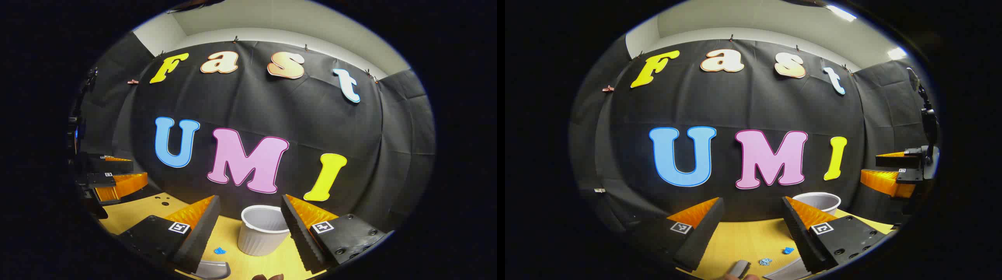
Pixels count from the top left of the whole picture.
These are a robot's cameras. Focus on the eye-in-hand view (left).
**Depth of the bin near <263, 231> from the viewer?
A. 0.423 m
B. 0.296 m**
B. 0.296 m

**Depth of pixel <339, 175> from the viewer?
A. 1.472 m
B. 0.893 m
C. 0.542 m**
C. 0.542 m

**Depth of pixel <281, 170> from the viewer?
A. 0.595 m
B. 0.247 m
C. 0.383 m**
A. 0.595 m

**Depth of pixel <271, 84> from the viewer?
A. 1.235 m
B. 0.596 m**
B. 0.596 m

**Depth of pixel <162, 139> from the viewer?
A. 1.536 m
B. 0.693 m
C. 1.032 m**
B. 0.693 m

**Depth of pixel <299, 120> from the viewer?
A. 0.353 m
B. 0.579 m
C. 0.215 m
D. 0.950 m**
B. 0.579 m

